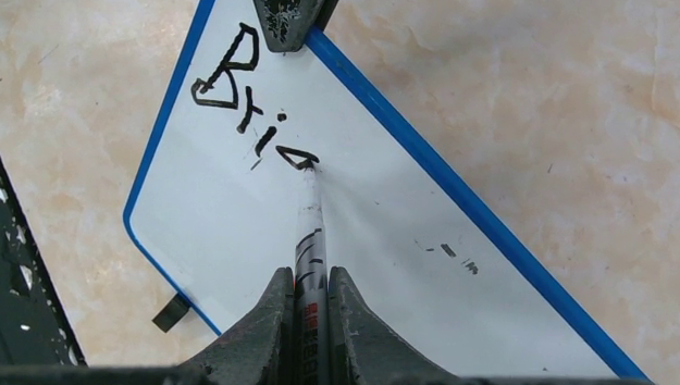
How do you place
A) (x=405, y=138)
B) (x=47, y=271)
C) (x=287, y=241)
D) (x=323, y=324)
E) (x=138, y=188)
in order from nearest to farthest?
(x=323, y=324)
(x=405, y=138)
(x=287, y=241)
(x=138, y=188)
(x=47, y=271)

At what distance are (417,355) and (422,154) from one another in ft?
0.29

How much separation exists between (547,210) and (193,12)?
291mm

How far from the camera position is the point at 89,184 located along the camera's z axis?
328 mm

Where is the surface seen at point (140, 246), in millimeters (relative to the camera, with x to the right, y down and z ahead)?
(-129, 35, 300)

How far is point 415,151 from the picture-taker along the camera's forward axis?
0.515 ft

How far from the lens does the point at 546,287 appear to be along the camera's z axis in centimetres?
15.5

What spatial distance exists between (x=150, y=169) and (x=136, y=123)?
0.10 metres

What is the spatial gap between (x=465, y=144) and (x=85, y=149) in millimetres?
270

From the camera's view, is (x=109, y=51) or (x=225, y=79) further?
(x=109, y=51)

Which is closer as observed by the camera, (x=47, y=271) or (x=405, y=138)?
(x=405, y=138)

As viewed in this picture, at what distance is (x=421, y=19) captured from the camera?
344 millimetres

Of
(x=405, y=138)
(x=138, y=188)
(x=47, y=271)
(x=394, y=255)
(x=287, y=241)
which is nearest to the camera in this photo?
(x=405, y=138)

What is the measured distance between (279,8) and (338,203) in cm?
7.6

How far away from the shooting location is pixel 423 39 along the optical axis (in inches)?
13.51

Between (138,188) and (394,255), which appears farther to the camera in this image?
(138,188)

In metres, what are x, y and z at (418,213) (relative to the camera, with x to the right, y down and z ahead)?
(0.028, 0.008, 0.169)

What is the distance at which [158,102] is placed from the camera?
0.33m

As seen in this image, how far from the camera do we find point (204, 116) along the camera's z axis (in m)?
0.20

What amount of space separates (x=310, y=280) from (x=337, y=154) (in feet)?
0.20

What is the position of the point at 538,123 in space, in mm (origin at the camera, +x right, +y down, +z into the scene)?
(143, -50, 345)

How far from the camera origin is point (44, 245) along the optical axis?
0.32 meters

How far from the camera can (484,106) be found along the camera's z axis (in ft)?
1.13
